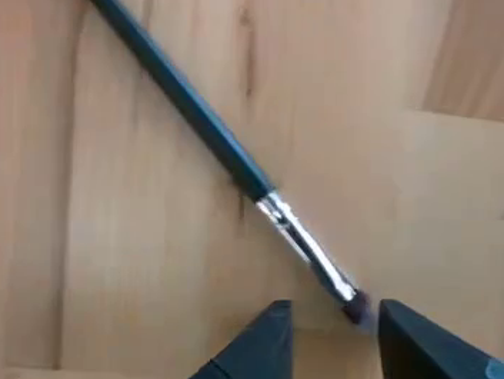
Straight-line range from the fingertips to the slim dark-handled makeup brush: 5.8 centimetres.
